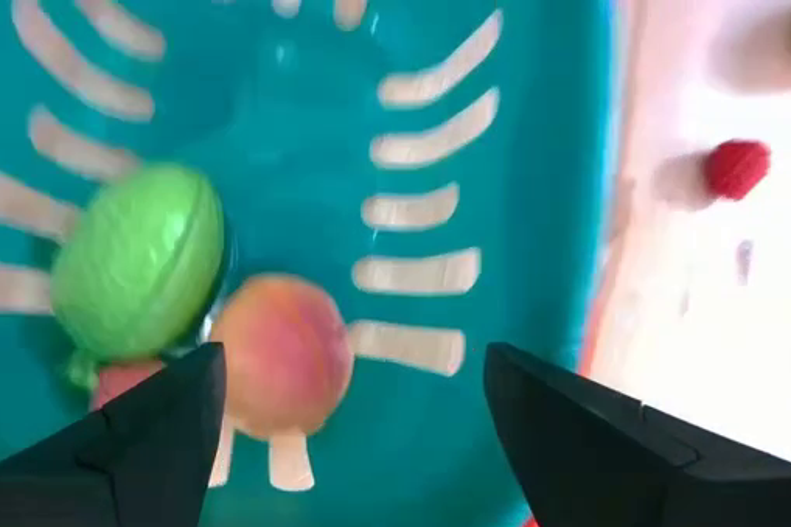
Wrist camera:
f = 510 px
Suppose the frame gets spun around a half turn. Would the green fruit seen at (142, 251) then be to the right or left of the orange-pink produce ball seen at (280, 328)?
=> Right
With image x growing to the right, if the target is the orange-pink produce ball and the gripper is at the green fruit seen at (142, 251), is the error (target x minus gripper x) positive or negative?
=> Positive
